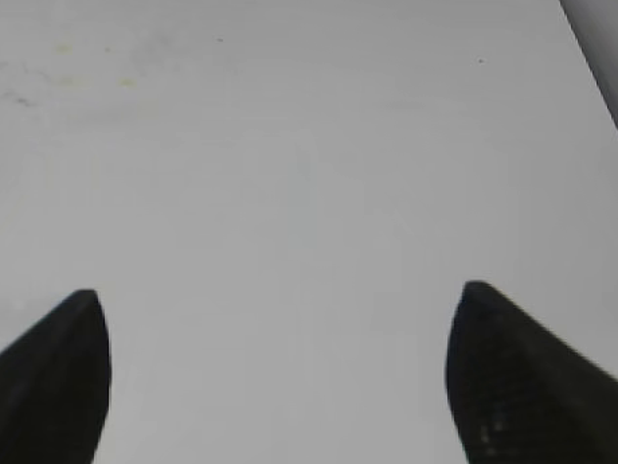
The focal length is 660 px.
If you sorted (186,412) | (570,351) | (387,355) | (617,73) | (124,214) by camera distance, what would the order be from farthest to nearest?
(617,73), (124,214), (387,355), (186,412), (570,351)

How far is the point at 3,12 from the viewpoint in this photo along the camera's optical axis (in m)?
0.468

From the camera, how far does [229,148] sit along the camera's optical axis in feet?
1.362

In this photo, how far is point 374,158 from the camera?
423 mm

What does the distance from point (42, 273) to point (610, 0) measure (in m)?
0.459

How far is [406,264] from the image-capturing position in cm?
37.8

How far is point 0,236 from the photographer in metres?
0.360

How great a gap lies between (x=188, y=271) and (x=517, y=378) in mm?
281

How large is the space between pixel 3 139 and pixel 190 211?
12.7cm

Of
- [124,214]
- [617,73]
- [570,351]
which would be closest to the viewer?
[570,351]

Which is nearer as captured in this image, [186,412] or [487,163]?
[186,412]

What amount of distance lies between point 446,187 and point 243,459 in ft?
0.677

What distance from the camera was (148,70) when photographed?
449 millimetres

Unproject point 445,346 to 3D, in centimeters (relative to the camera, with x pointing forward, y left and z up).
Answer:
(35.1, -7.1, -6.0)

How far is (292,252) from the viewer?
375 mm

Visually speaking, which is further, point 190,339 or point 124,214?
point 124,214

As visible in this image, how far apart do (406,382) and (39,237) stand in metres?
0.212

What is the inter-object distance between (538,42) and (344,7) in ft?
0.498

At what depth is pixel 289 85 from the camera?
45.5 centimetres

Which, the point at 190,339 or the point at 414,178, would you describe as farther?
the point at 414,178

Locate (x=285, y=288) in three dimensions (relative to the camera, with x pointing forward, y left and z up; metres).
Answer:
(0.361, 0.013, -0.031)

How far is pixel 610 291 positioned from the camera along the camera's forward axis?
0.382 meters

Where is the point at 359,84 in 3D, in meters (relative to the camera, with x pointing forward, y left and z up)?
(0.463, -0.036, 0.105)
